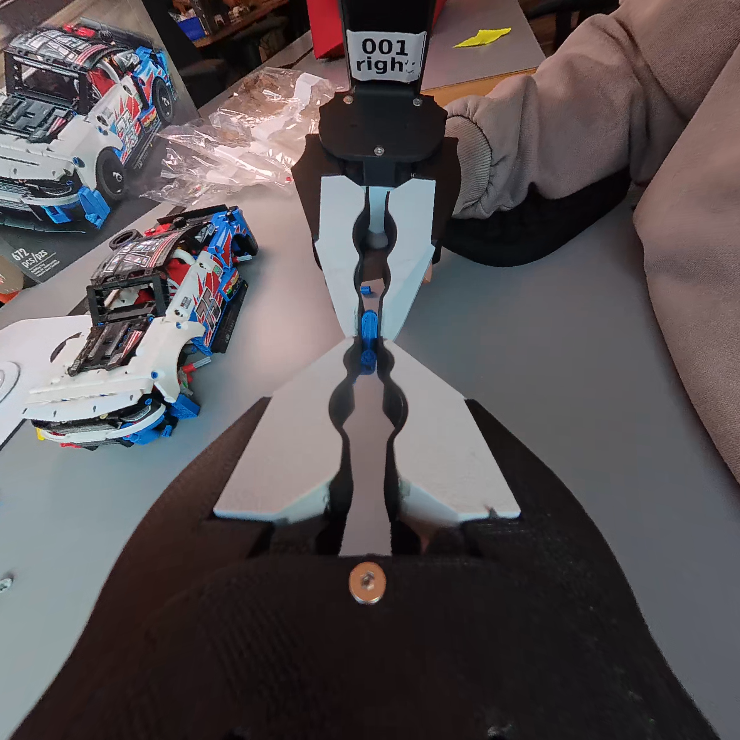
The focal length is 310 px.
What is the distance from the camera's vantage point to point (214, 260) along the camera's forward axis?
308 millimetres

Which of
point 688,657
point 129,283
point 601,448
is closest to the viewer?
point 688,657

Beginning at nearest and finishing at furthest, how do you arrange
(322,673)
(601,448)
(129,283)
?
(322,673) < (601,448) < (129,283)

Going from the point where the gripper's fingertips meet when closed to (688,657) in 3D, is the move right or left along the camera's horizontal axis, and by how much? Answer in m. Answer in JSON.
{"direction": "right", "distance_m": 0.126}

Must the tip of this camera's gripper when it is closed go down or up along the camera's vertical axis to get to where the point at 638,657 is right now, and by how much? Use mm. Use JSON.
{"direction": "down", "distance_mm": 57}

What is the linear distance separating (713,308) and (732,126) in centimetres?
10.1

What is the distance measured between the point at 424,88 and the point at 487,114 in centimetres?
38.3

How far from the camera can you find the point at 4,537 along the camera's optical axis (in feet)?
0.711

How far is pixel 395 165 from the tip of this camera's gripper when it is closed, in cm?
10.5

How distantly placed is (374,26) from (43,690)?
0.367 m

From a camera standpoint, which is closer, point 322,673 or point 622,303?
point 322,673

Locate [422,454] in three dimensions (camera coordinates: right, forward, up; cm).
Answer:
(1.3, 7.8, -2.1)

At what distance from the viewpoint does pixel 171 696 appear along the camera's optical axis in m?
0.039

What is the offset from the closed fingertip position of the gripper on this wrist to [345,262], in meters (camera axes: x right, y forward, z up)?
(-0.013, 0.008, 0.041)

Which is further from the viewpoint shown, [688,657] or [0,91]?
[0,91]

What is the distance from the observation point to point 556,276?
0.255m

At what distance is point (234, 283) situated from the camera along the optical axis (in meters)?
0.319

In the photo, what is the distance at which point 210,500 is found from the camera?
66mm

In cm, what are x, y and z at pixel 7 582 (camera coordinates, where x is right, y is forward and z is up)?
(-22.5, 19.3, -13.2)

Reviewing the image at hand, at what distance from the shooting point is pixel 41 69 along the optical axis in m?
0.386

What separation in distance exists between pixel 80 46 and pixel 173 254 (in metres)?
0.402

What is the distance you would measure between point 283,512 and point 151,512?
0.027m

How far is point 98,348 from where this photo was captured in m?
0.240

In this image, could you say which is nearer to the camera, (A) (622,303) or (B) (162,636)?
(B) (162,636)

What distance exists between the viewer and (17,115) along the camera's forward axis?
0.381 metres

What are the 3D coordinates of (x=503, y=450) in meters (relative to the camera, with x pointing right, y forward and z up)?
(0.034, 0.079, -0.020)

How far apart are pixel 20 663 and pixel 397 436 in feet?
0.842
